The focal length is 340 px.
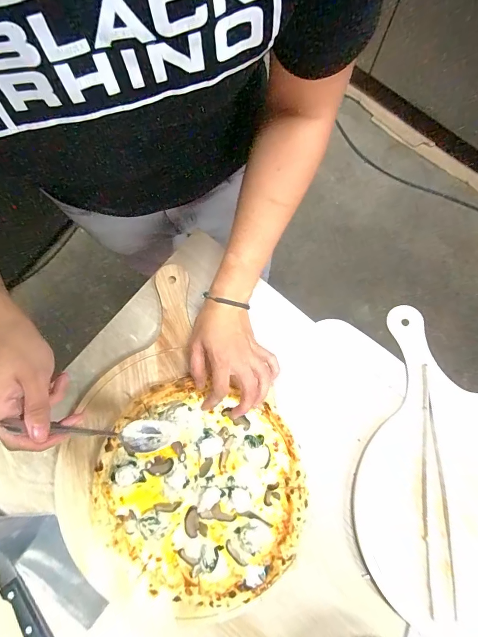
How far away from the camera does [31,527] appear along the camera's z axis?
1.490 feet

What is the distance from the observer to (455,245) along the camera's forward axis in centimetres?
138.8

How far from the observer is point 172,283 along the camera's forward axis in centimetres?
49.0

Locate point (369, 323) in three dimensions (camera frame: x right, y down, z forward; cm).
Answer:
(49.7, 2.1, 130.3)

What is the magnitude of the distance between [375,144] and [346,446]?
1428 millimetres

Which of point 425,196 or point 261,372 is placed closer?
point 261,372

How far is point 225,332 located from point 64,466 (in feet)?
0.93

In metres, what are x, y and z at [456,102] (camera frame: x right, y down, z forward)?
(0.835, -0.831, 1.315)

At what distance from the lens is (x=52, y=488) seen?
1.495ft

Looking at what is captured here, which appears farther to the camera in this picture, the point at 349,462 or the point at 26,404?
the point at 349,462

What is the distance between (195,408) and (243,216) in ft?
0.81

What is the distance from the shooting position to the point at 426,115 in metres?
1.48

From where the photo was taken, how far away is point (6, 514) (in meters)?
0.44

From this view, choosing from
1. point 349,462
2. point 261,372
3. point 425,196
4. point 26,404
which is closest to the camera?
point 26,404

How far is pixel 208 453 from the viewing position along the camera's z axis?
436 mm

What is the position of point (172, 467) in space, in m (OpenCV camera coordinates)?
(-0.085, 0.189, 0.434)

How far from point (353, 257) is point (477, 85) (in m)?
0.73

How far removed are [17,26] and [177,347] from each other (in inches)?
14.22

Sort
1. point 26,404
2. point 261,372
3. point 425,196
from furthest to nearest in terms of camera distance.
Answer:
1. point 425,196
2. point 261,372
3. point 26,404

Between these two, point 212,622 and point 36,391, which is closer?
point 36,391

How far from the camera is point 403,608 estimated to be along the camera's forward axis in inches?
16.26

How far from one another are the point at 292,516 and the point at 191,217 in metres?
0.46

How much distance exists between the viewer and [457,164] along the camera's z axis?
1.43 m
